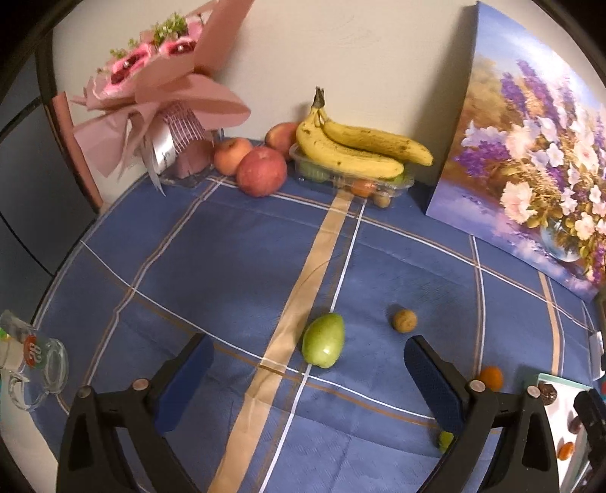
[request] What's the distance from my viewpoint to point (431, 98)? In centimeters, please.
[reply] 26.1 centimeters
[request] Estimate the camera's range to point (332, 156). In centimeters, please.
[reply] 30.2 centimeters
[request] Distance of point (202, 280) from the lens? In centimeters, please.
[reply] 25.1 centimeters
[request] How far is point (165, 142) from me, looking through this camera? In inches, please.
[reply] 8.9 inches
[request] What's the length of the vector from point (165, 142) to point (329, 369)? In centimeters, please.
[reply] 32.7 centimeters
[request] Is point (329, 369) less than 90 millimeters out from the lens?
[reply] no
